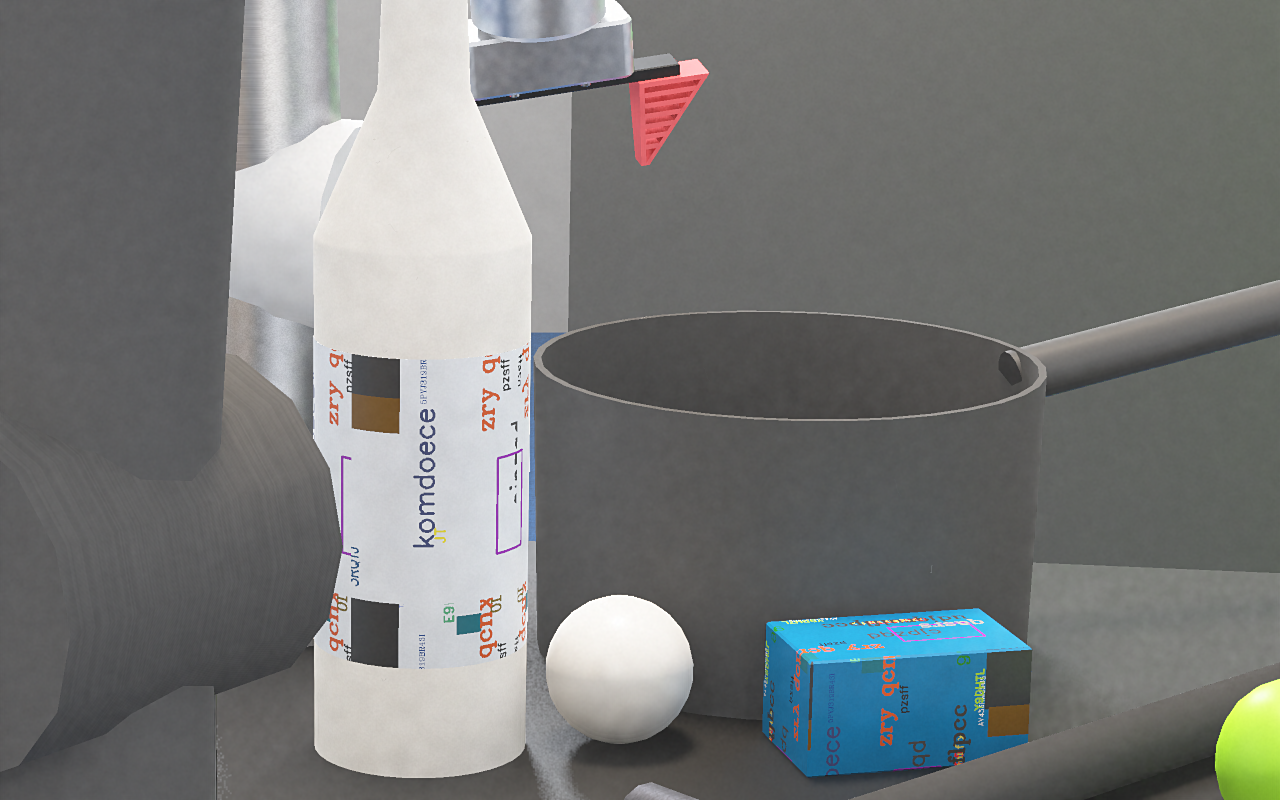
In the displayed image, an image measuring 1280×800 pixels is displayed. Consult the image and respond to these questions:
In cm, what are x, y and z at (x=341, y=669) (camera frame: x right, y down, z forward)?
(-10.5, 9.4, 120.7)

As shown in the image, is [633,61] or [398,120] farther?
[633,61]

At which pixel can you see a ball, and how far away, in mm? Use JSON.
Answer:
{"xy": [619, 669], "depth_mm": 1217}

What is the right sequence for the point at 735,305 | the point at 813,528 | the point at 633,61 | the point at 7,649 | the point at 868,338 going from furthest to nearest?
the point at 735,305, the point at 633,61, the point at 868,338, the point at 813,528, the point at 7,649

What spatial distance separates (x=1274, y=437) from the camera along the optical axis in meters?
3.111

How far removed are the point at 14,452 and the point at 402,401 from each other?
0.991 ft

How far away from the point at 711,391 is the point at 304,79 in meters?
0.231

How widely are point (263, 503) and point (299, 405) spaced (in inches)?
16.44

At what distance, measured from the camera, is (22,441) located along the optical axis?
88.9 centimetres

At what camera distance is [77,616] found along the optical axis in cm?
87.7

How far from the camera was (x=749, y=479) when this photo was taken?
1.253 metres

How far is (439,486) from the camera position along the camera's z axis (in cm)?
118.2

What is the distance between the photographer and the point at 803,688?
1.212 metres

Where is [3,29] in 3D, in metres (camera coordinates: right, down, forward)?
(-0.162, -0.094, 0.874)

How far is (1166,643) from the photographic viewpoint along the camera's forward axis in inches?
54.39

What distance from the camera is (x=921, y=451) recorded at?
126.0 centimetres

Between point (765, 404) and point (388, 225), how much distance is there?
12.49 inches

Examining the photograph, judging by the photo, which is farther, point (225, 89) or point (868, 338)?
point (868, 338)

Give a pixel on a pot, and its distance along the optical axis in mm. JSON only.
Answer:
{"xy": [812, 486], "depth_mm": 1253}
